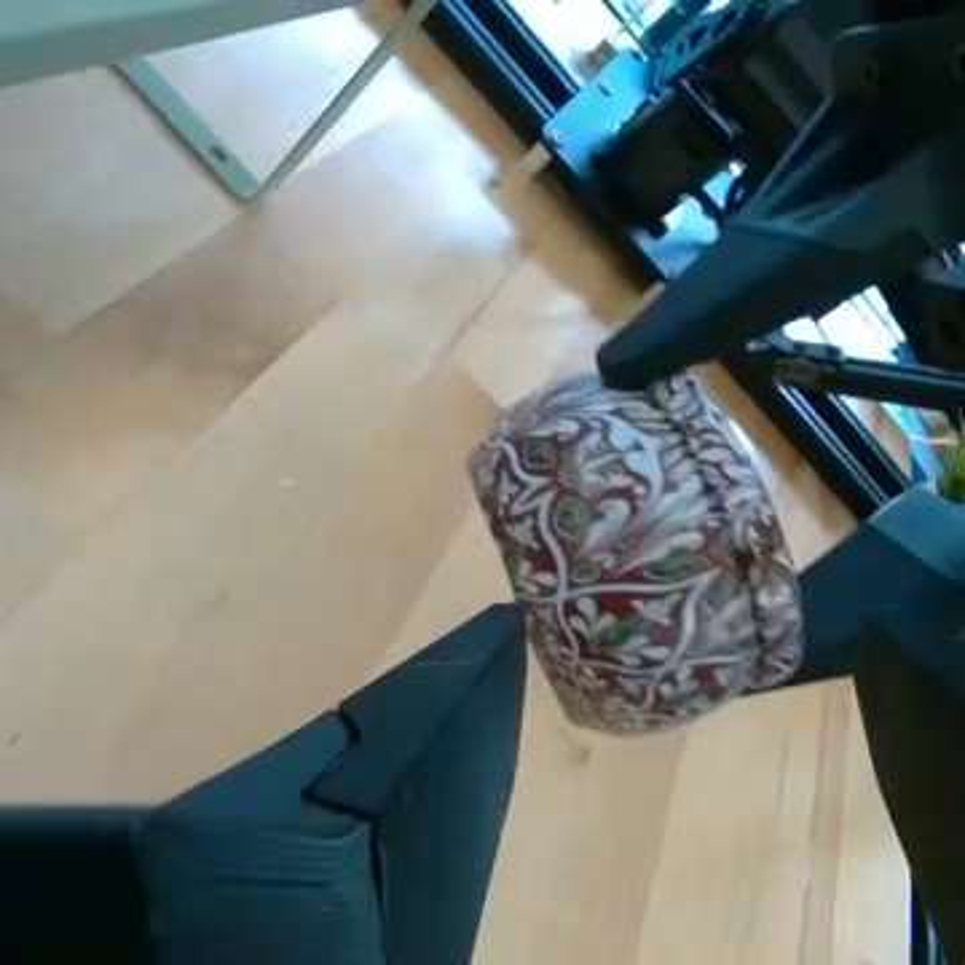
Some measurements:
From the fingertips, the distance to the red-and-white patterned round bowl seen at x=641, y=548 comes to 0.020 meters.
